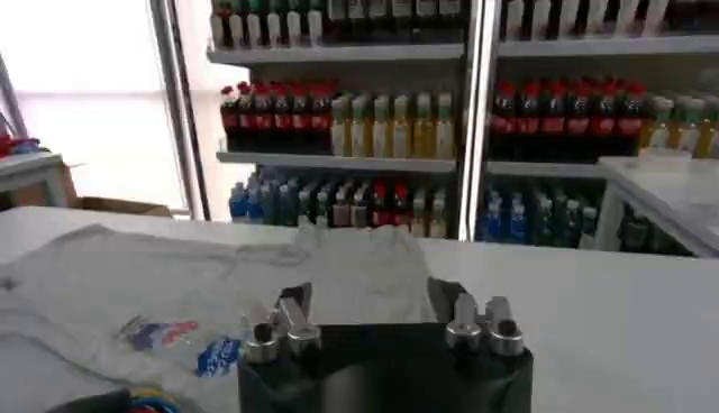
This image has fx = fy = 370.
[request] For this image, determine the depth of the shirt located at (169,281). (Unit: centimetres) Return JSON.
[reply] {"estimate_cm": 44.9}
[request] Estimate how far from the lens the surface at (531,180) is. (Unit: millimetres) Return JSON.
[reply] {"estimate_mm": 1374}
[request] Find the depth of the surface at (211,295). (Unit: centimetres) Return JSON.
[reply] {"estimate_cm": 41.9}
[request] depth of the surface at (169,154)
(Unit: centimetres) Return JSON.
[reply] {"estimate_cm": 223.5}
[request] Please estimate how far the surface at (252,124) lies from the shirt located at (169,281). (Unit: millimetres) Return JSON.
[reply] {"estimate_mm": 1006}
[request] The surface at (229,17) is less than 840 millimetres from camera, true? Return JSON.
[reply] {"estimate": false}
